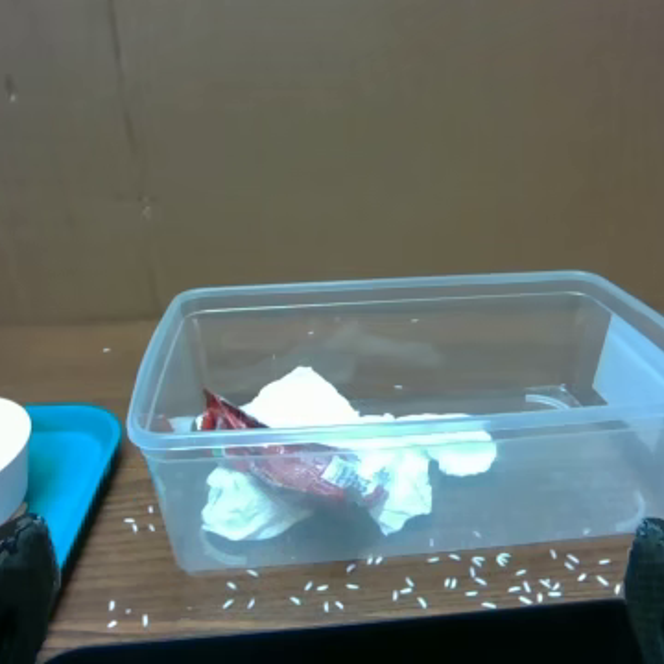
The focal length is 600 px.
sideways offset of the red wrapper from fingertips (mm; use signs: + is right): -13
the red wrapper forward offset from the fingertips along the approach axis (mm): 168
